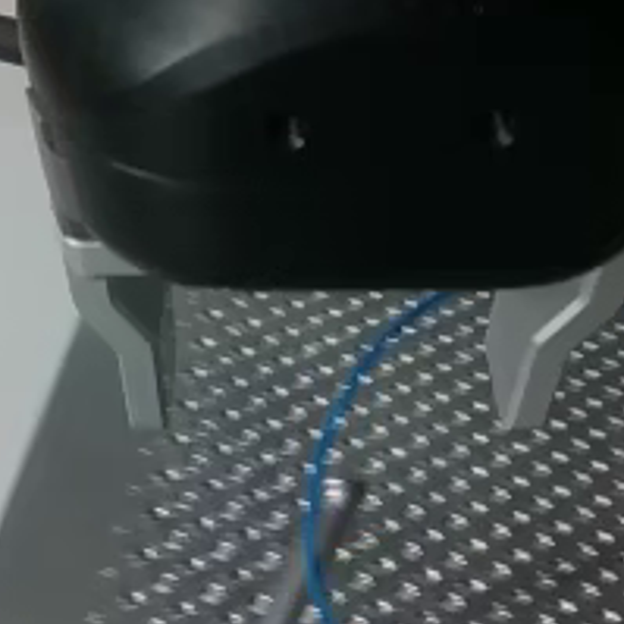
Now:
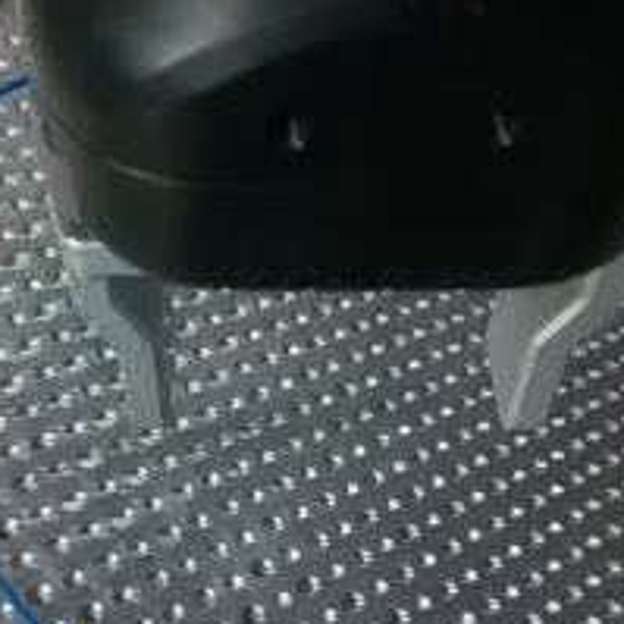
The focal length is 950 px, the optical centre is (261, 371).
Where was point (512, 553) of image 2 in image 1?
out of view
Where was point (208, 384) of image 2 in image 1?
[491, 539]
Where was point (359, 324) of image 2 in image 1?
[612, 452]
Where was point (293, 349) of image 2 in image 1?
[558, 489]
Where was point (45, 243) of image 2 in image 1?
[304, 423]
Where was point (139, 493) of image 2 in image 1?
out of view
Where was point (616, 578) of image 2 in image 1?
out of view
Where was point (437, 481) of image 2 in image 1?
out of view
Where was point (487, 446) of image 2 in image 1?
out of view
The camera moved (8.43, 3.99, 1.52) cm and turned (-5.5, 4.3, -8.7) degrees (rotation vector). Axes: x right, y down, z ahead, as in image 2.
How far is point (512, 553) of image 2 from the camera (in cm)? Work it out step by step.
Same point in image 1: out of view, so can't triangulate
Depth by eye ≈ 43.2 cm
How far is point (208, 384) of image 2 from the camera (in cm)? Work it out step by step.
Same point in image 1: (491, 539)
Lens distortion: small
Without the rotation = (491, 539) rotated by (5.5, -4.3, 8.7) degrees = (394, 471)
Parallax in x = 394 - 208 = 186 px
Pixels from centre = 394 - 261 = 133 px
Depth = (focal length · move right - pixels from centre · move ahead) / parallax = (950 · 8.43 - 133 · 1.52) / 186 = (8008.5 - 202.16) / 186 = 7806.34 / 186 = 42.0 cm
